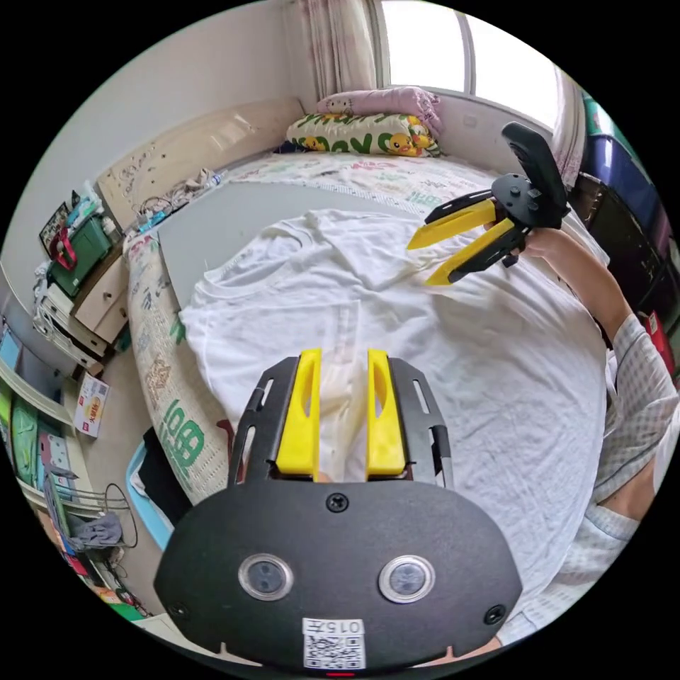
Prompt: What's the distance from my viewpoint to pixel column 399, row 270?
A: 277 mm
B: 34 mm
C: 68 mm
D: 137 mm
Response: A

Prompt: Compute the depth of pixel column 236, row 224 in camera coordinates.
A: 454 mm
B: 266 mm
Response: A

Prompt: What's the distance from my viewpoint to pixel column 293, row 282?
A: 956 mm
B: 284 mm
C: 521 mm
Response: B

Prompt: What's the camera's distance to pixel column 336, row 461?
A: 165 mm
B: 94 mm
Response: A

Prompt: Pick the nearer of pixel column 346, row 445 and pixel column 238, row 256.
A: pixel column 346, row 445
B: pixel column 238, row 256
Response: A

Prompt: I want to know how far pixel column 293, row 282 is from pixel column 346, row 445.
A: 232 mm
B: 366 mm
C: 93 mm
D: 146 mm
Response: A

